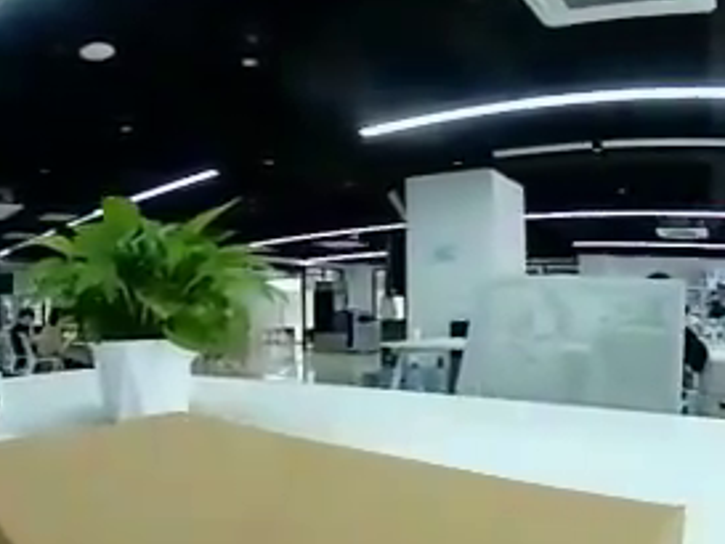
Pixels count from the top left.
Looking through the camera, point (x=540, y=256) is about 5919 millimeters away.
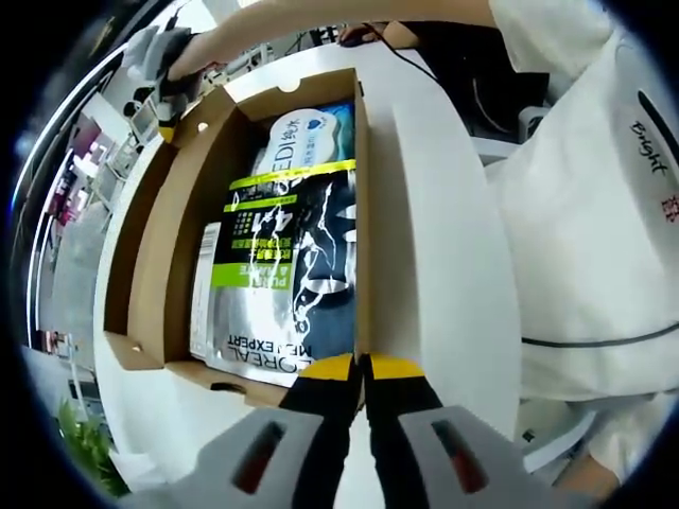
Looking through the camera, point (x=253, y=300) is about 141 millimeters away.
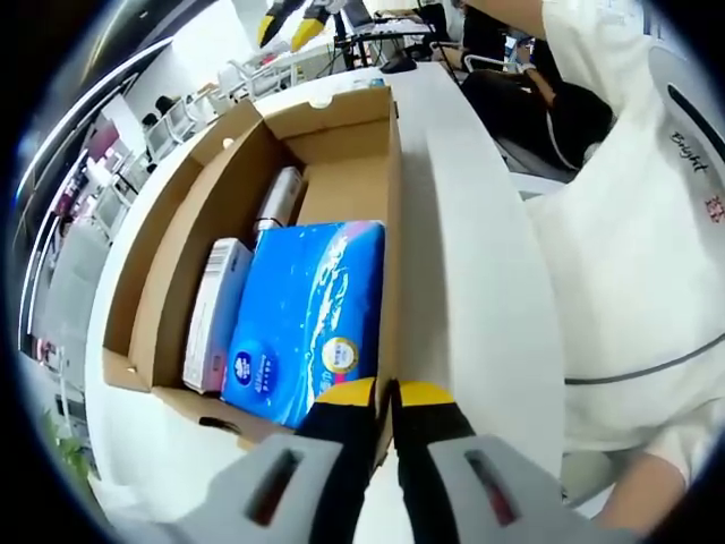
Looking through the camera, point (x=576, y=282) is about 151 millimeters away.
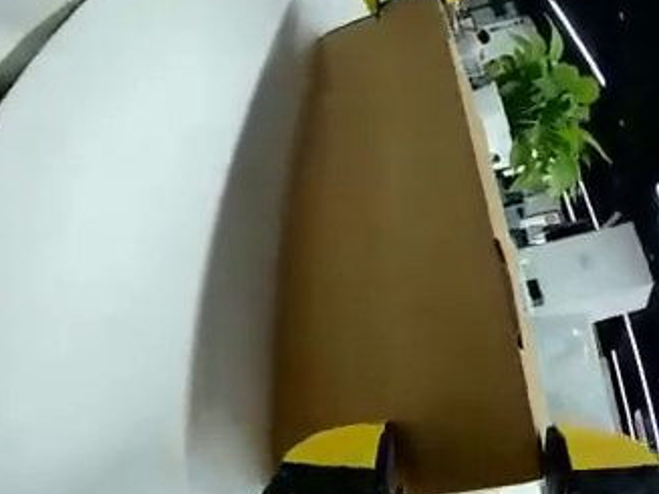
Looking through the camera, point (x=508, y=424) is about 103 millimeters away.
